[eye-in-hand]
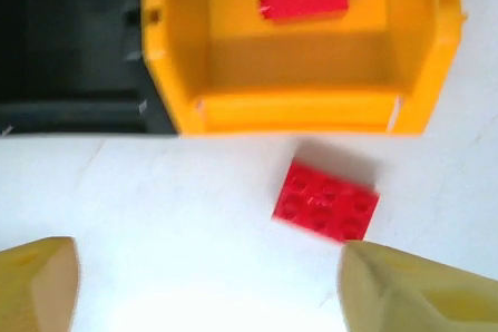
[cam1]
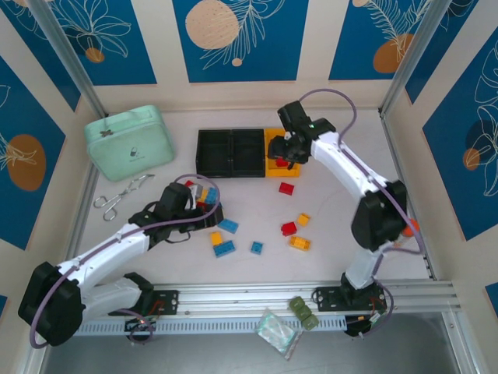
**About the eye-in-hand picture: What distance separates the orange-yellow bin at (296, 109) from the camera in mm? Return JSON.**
{"estimate_mm": 210}

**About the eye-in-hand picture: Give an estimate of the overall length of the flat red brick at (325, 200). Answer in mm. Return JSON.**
{"estimate_mm": 48}

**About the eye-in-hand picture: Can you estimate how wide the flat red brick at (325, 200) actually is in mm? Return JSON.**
{"estimate_mm": 33}

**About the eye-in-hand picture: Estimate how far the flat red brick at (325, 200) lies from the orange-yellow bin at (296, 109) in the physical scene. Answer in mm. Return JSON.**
{"estimate_mm": 55}

